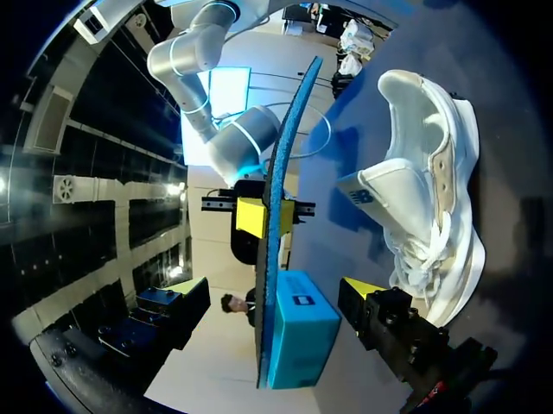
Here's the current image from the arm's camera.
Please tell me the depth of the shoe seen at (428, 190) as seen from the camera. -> about 0.09 m
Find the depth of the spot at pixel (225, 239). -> about 2.44 m
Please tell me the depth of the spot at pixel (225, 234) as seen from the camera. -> about 2.42 m
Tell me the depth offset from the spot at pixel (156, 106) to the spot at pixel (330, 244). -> about -3.17 m
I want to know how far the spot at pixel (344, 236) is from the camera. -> about 0.43 m
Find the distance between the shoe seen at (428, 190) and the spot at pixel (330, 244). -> about 0.44 m
